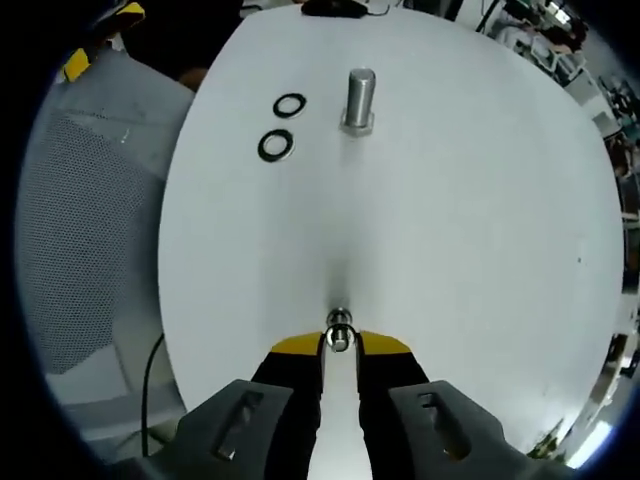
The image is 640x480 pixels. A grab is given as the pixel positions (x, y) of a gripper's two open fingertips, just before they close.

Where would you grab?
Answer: [[333, 100], [385, 107]]

